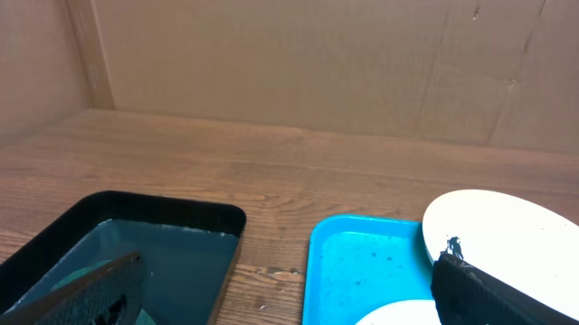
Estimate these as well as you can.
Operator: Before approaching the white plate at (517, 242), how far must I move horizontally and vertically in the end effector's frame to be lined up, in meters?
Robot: 0.26 to the right, 0.15 down
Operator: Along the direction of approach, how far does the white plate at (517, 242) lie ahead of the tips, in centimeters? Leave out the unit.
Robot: 19
